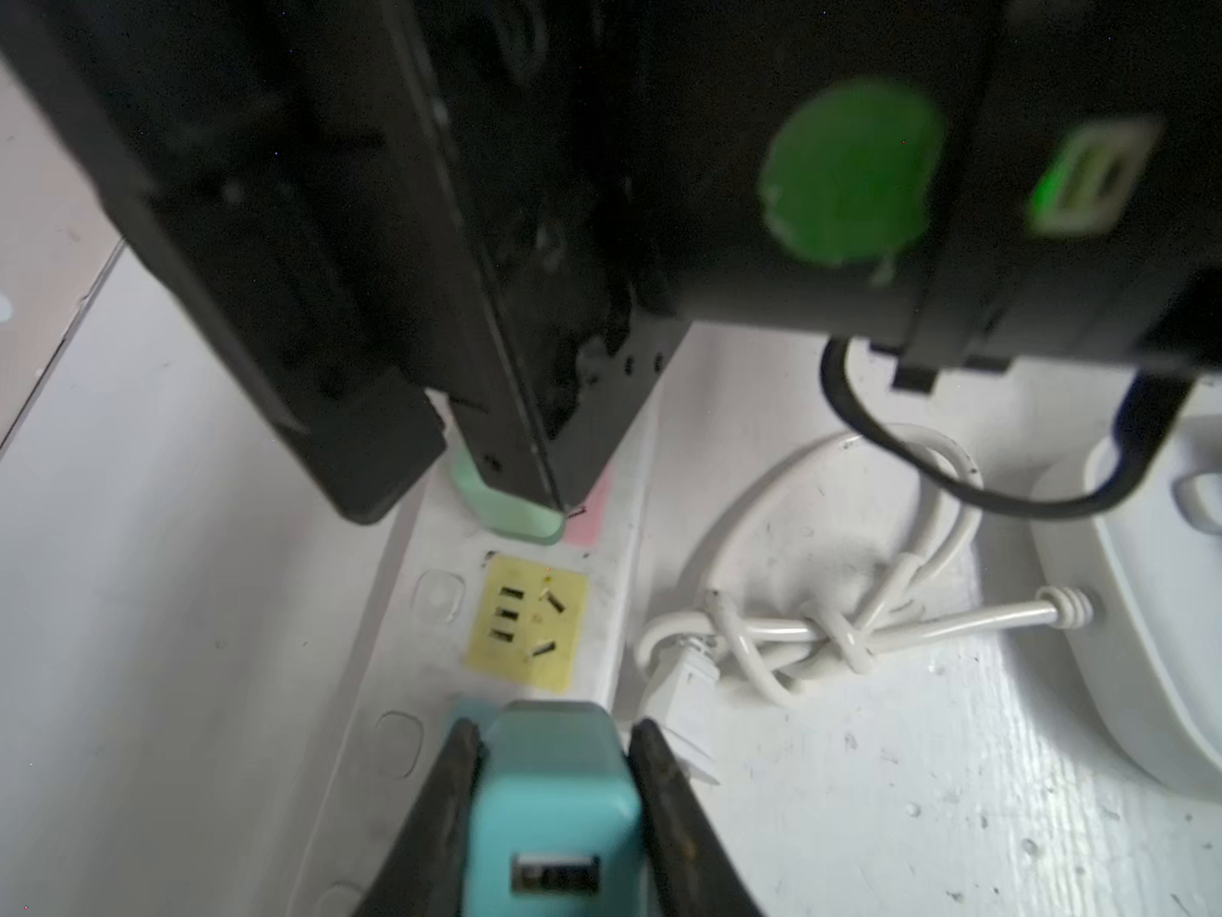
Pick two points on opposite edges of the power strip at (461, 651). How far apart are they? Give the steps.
Actual size ~ 7.8 cm
Edges: (380, 625), (611, 701)
Size in pixels = sqrt((611 - 380)**2 + (701 - 625)**2) = 243 px
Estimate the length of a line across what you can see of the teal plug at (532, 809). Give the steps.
Actual size ~ 2.4 cm
Edges: (471, 809), (641, 809)
Size in pixels = 641 - 471 = 170 px
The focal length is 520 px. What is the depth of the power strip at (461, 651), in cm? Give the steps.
Distance from the camera = focal length * actual size / size in pixels = 520 * 7.8 / 243 = 16.7 cm
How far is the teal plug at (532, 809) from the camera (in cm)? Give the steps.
Distance from the camera = focal length * actual size / size in pixels = 520 * 2.4 / 170 = 7.3 cm
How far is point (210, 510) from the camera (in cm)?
23.7
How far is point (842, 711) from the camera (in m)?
0.166
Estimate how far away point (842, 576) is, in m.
0.180
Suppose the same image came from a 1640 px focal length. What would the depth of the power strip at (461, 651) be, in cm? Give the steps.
Distance from the camera = focal length * actual size / size in pixels = 1640 * 7.8 / 243 = 52.6 cm
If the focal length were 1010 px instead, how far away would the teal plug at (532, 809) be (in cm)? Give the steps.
Distance from the camera = focal length * actual size / size in pixels = 1010 * 2.4 / 170 = 14.3 cm
